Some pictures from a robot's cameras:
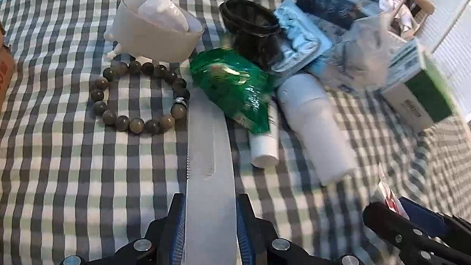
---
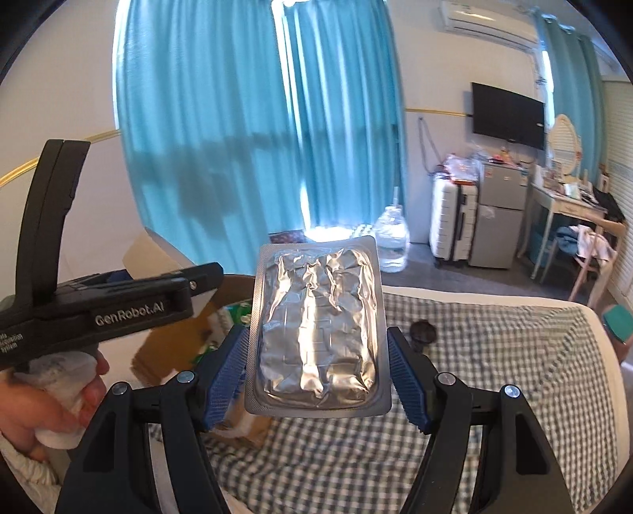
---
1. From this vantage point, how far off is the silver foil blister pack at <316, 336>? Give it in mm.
Depth: 102 mm.
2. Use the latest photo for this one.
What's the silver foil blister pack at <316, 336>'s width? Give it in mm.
63 mm or so.
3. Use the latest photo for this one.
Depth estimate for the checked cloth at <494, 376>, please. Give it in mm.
327 mm.
